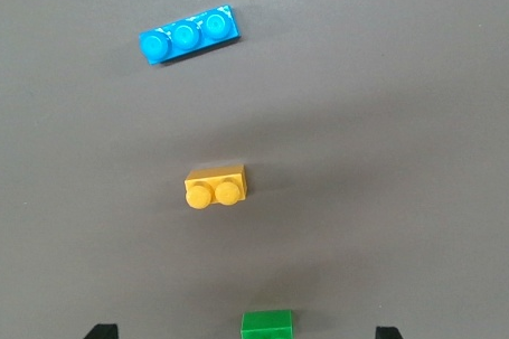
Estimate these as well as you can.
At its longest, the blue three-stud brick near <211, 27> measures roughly 93 millimeters.
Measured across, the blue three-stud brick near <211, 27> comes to 31 millimeters.
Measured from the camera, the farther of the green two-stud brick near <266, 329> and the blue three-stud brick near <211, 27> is the green two-stud brick.
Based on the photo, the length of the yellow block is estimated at 63 millimeters.
